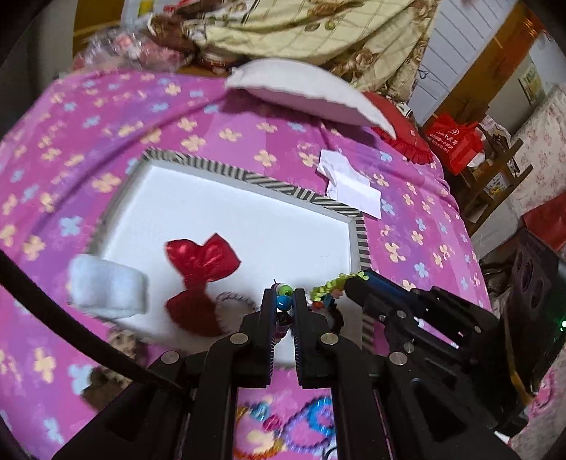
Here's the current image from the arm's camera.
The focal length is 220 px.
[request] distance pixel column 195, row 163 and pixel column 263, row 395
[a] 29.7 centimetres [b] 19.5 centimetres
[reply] a
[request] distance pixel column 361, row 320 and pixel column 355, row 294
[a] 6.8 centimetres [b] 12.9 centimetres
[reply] b
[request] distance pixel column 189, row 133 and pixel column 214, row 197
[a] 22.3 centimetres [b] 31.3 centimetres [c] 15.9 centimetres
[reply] c
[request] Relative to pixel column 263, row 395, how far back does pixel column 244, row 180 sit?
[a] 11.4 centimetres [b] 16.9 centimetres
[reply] a
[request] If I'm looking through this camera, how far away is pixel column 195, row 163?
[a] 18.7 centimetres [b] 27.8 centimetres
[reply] b
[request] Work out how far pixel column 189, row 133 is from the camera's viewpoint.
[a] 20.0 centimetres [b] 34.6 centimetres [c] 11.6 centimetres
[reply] b
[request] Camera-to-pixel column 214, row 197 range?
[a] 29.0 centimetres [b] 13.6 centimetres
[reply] a
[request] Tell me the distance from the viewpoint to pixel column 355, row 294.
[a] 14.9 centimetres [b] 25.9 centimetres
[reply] a
